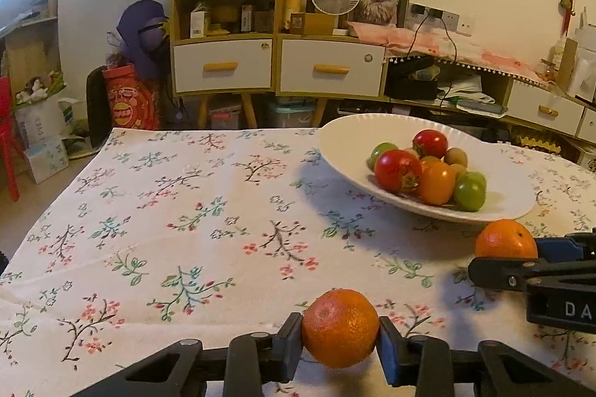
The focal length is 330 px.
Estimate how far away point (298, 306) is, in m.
0.196
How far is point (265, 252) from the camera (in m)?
0.227
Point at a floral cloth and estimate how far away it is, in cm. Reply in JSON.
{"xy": [180, 235], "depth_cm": 23.0}
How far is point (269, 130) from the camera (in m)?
0.393
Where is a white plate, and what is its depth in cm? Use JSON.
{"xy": [349, 139], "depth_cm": 31.6}
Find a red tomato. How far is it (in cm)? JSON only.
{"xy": [398, 170], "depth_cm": 25.0}
